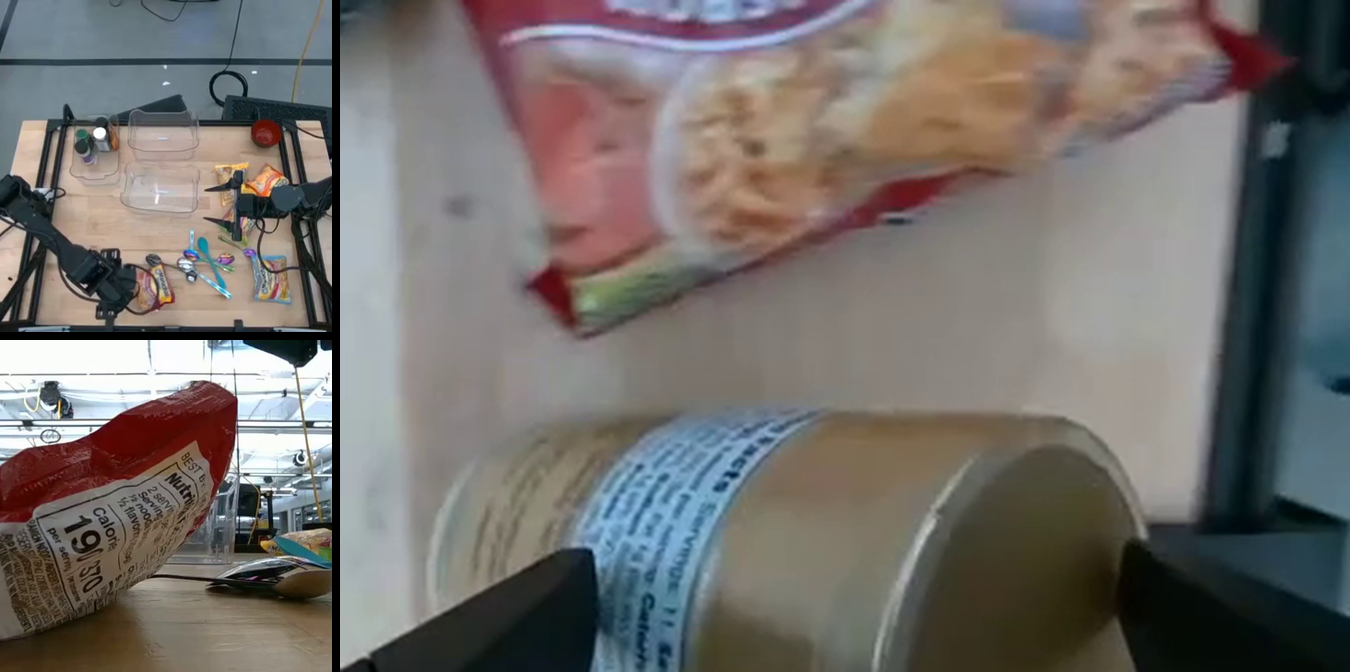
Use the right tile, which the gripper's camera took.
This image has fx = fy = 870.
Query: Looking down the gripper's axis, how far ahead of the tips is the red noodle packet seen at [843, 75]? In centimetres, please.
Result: 5.9 centimetres
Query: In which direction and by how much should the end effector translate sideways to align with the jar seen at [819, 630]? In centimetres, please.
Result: left 0.5 centimetres
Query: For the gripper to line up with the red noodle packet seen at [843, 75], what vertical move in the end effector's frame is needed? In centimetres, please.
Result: up 6.0 centimetres
